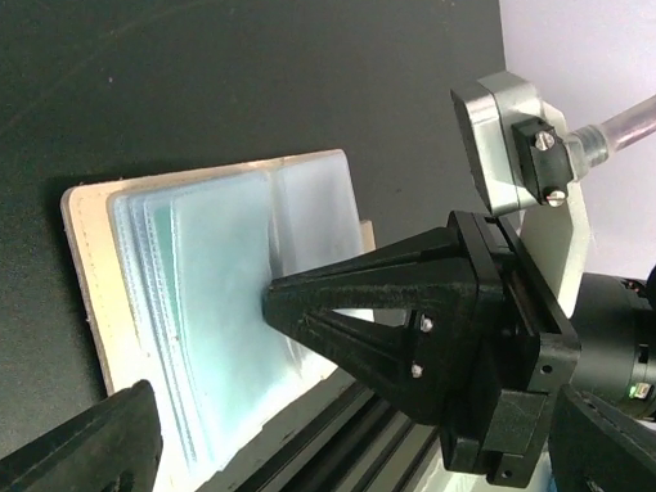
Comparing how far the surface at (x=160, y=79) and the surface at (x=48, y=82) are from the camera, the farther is the surface at (x=160, y=79).
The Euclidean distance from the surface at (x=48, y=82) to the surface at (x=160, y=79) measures four centimetres.
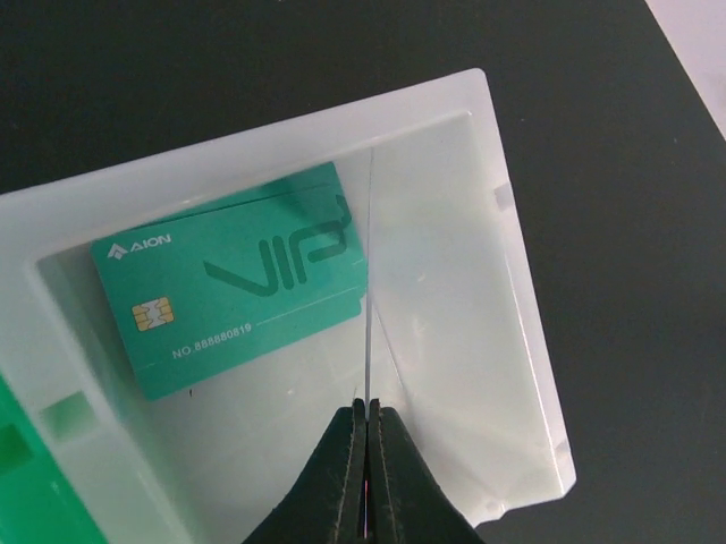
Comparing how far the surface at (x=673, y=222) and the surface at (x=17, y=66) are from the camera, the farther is the surface at (x=673, y=222).
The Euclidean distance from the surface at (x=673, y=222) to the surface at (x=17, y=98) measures forty centimetres.
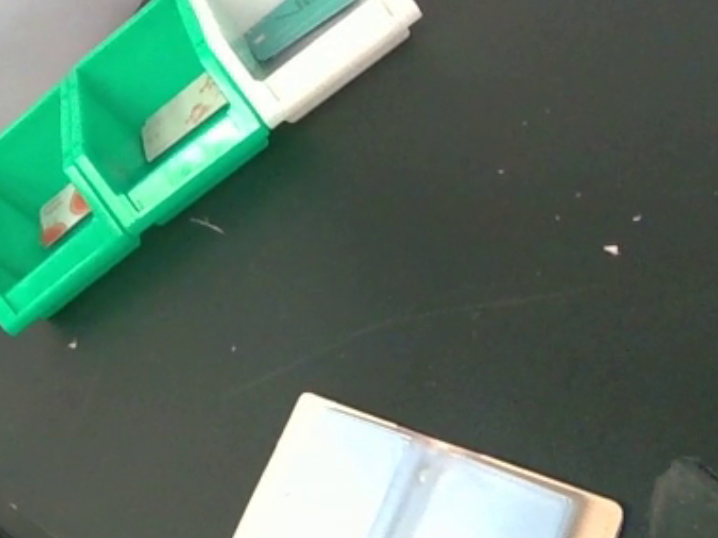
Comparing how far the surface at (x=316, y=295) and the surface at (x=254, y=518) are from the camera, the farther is the surface at (x=316, y=295).
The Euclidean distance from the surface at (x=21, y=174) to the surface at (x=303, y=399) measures thirty-eight centimetres.
